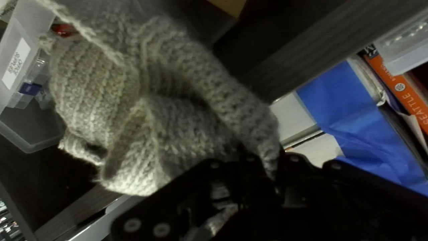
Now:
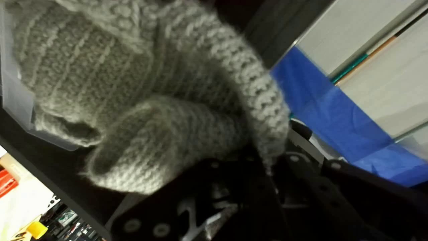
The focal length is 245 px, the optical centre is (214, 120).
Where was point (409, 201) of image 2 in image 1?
on the gripper
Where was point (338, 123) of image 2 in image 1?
hidden
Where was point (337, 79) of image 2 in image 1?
hidden
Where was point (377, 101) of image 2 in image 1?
hidden
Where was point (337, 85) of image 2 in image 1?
hidden
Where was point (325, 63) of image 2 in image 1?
hidden
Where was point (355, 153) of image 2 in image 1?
hidden
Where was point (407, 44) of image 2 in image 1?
hidden
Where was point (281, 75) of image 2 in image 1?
hidden
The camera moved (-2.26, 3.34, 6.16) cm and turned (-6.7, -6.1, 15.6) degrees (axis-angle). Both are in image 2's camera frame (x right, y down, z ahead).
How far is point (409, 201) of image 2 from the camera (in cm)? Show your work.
Same point in image 1: it moves with the camera, so can't triangulate
Depth by eye: about 9.5 cm
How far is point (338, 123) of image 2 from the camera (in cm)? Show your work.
Same point in image 1: hidden, so can't triangulate
Depth by eye: about 22.5 cm
